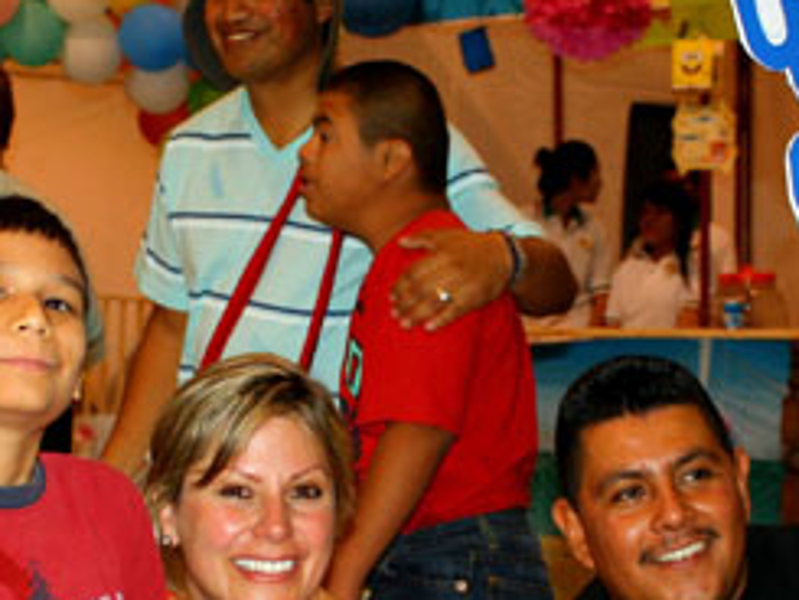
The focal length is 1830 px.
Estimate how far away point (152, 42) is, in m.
5.918
